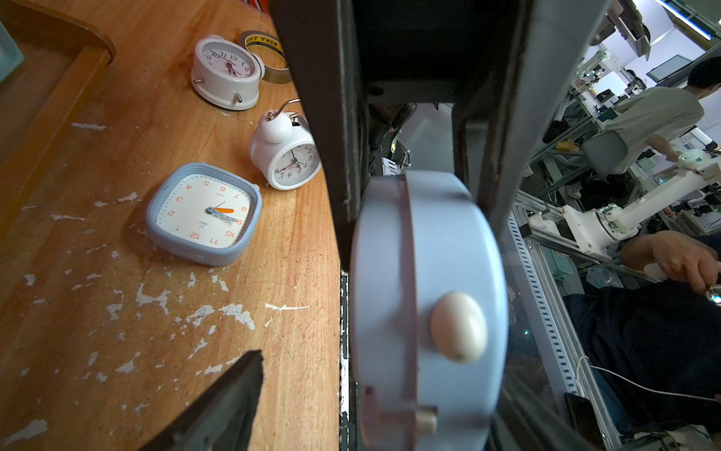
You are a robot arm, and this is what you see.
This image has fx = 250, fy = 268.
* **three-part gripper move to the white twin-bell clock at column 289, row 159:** 9.3 centimeters to the left, 0.7 centimeters up, 24.8 centimeters forward
